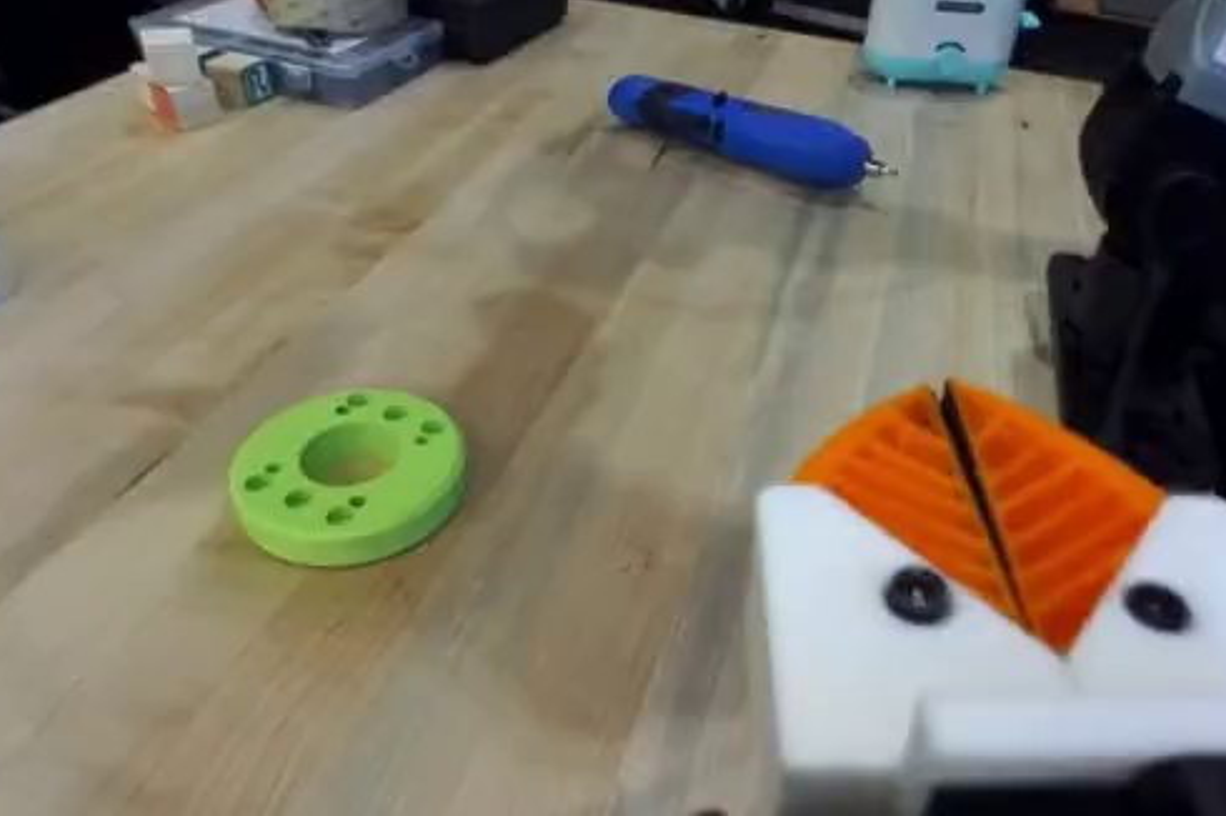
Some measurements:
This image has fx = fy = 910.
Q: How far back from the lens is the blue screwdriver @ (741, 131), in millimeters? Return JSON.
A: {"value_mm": 637}
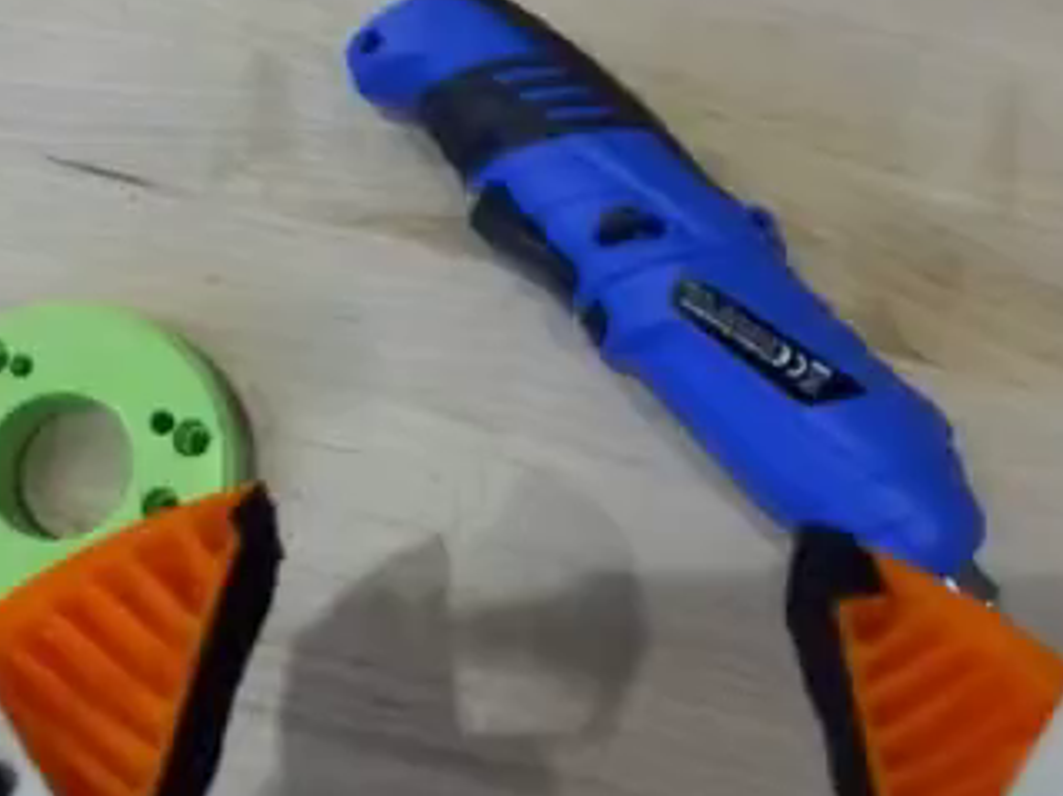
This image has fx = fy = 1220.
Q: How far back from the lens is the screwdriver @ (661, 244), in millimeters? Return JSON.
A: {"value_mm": 296}
